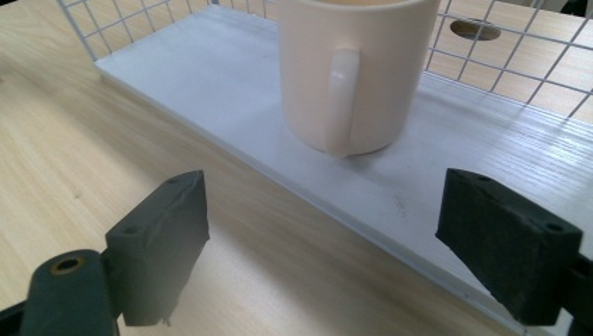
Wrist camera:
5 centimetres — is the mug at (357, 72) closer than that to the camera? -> no
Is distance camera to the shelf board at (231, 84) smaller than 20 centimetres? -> no
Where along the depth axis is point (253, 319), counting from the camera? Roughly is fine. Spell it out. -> fifteen centimetres
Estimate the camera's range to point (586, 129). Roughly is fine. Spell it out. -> twenty centimetres
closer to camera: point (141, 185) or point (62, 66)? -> point (141, 185)
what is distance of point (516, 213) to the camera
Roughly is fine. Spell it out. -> seven centimetres
